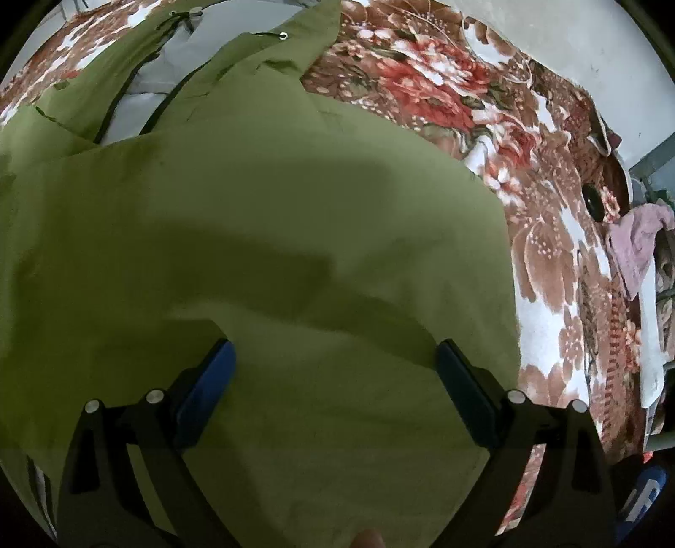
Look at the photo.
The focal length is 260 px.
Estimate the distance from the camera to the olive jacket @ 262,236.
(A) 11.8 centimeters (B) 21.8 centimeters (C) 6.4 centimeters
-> (A) 11.8 centimeters
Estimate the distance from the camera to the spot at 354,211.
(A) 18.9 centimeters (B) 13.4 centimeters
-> (B) 13.4 centimeters
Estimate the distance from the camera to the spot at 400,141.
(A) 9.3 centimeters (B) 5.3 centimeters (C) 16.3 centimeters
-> (C) 16.3 centimeters
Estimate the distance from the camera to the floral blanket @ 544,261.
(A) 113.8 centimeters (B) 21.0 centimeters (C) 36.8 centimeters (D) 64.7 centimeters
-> (B) 21.0 centimeters
